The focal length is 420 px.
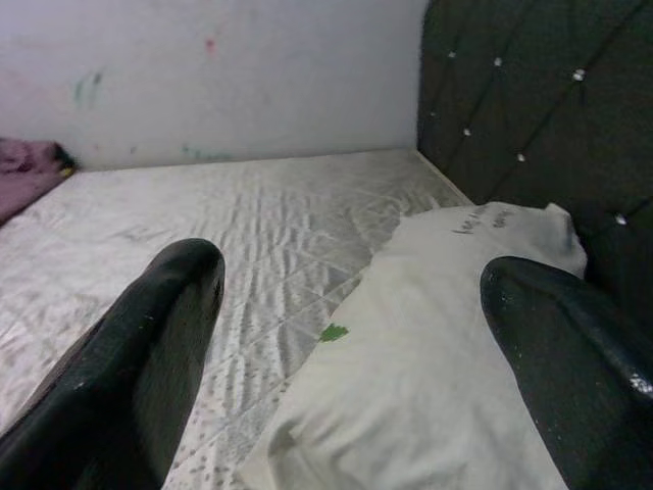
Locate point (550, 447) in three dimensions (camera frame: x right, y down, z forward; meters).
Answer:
(0.042, 0.038, 0.079)

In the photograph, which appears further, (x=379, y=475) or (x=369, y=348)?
(x=369, y=348)

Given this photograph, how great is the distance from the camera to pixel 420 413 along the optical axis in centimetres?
39.4

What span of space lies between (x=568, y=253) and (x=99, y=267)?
36.25 inches

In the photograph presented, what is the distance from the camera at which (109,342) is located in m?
0.06

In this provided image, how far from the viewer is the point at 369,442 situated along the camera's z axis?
0.40 meters

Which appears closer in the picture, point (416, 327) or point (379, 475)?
point (379, 475)

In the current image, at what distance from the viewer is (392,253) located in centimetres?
64.8

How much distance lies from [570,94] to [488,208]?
242 mm

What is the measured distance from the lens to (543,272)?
0.287ft

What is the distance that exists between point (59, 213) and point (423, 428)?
1221 millimetres

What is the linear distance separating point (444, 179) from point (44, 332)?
3.556 feet

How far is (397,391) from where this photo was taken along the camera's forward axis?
1.367ft

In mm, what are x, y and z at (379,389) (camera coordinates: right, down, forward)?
(52, 147, 426)

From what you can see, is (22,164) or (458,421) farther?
(22,164)

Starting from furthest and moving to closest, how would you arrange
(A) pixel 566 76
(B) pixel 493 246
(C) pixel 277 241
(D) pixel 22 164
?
(D) pixel 22 164
(C) pixel 277 241
(A) pixel 566 76
(B) pixel 493 246

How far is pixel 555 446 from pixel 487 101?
3.459 feet

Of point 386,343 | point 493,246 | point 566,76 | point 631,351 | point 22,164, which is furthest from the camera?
point 22,164

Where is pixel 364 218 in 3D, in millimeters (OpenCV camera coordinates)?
(95, -69, 1079)

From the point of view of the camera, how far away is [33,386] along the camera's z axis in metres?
0.62

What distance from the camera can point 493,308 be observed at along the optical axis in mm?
101

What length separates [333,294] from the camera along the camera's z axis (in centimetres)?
79.8

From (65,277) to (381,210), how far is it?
0.76 m
